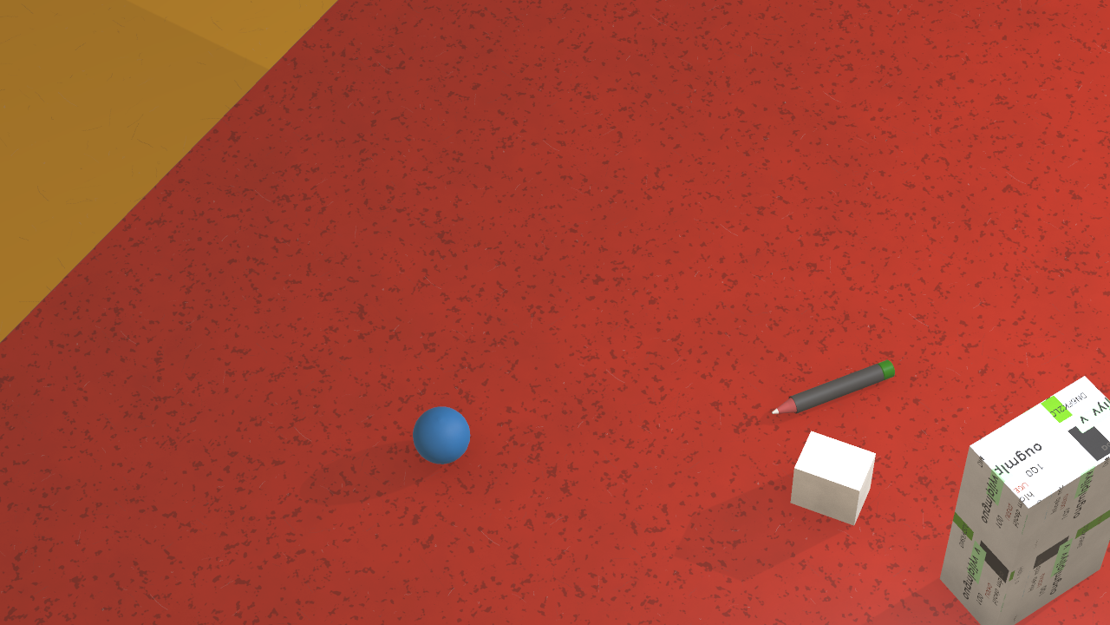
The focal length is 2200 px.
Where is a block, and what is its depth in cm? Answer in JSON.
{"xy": [832, 477], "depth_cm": 157.9}
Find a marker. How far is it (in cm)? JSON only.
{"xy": [837, 388], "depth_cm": 166.8}
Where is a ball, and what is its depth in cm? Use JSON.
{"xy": [441, 435], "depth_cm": 161.9}
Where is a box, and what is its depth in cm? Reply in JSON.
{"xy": [1033, 508], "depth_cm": 141.8}
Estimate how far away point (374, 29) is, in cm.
192.9
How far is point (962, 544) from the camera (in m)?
1.522
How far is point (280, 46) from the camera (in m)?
2.868
